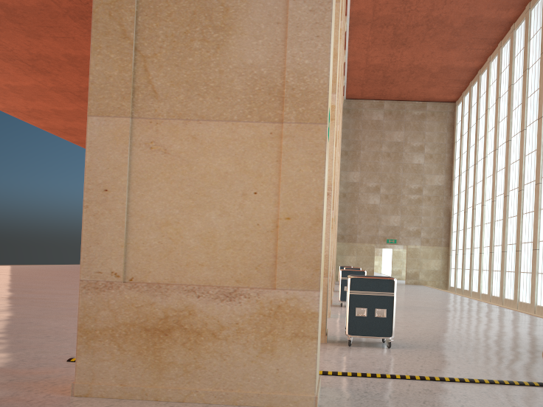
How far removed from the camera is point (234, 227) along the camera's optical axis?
26.8 feet

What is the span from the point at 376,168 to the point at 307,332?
5496 centimetres

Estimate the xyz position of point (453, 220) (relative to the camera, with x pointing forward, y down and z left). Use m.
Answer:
(59.77, 1.59, -16.85)

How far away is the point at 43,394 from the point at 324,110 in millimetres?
4976

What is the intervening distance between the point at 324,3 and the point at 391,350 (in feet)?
25.8

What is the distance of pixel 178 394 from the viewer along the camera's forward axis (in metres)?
8.00

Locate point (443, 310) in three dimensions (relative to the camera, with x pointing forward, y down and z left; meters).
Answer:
(26.47, 4.44, -7.10)

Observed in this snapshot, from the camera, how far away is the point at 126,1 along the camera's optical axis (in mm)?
8539

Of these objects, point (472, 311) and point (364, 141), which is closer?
point (472, 311)

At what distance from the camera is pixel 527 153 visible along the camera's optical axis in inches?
1455

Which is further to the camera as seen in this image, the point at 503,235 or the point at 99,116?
the point at 503,235

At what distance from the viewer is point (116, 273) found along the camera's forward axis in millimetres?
8244

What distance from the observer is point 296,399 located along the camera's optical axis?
7844 mm

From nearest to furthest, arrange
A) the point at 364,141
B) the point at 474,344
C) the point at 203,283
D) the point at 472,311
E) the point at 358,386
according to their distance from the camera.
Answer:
1. the point at 203,283
2. the point at 358,386
3. the point at 474,344
4. the point at 472,311
5. the point at 364,141

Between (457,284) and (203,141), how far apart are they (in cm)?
5133

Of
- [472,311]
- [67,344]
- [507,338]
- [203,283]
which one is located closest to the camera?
[203,283]

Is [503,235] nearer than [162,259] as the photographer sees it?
No

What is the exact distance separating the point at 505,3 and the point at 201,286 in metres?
35.9

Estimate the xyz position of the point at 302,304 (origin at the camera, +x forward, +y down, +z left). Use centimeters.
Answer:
(797, 125, -38)

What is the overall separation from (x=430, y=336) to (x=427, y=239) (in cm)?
4549

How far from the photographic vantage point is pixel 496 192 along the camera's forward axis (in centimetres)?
4360

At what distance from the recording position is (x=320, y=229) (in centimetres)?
803

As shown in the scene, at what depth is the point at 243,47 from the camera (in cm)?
837
